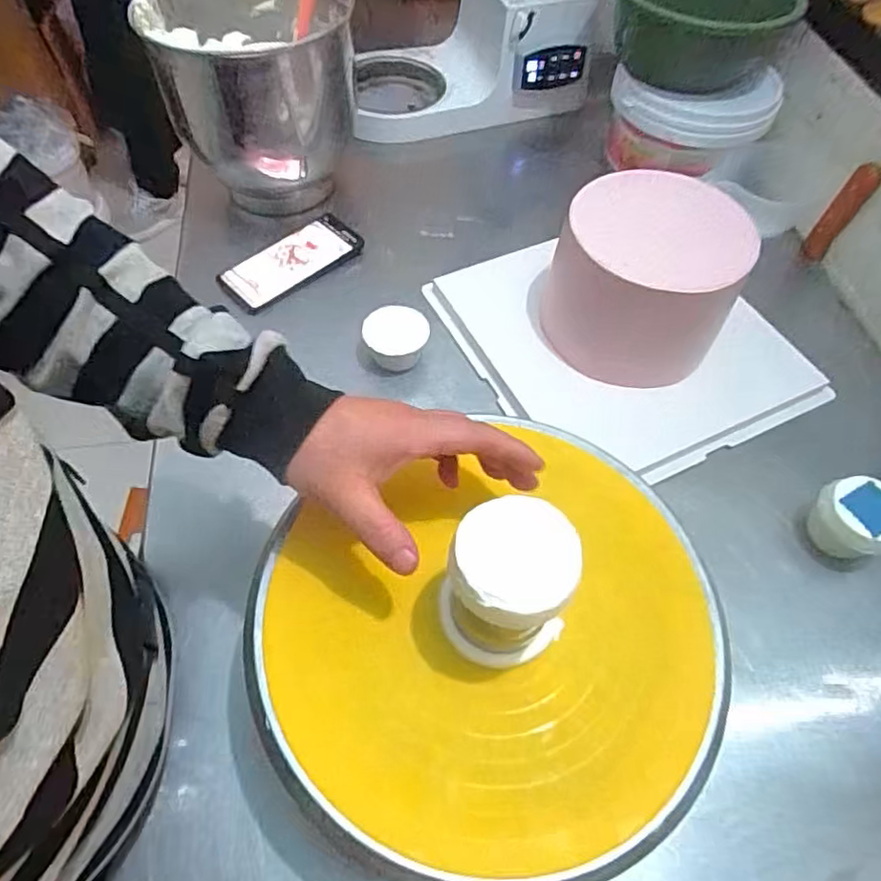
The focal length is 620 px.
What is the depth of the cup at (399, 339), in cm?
64.3
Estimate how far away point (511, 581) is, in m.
0.311
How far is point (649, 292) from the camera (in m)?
0.546
